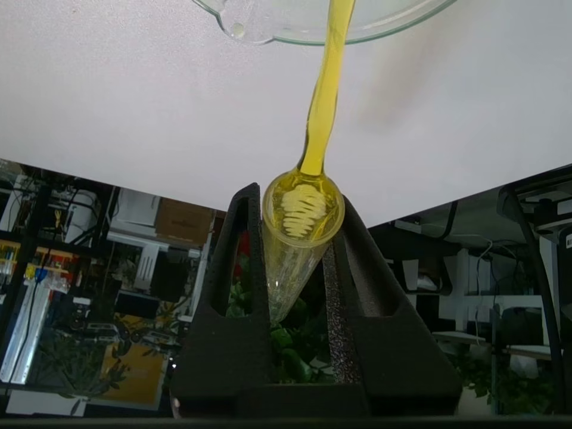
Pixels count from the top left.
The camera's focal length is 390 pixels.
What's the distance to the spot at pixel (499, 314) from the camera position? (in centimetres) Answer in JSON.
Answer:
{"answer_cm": 294.4}
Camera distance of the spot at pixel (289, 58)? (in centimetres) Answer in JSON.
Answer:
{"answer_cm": 19.3}
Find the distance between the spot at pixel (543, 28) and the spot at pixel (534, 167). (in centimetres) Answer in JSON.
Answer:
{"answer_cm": 13.4}
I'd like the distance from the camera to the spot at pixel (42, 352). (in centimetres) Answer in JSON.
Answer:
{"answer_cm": 243.2}
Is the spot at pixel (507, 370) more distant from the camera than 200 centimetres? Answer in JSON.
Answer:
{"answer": true}
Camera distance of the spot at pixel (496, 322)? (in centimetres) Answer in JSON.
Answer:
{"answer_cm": 293.8}
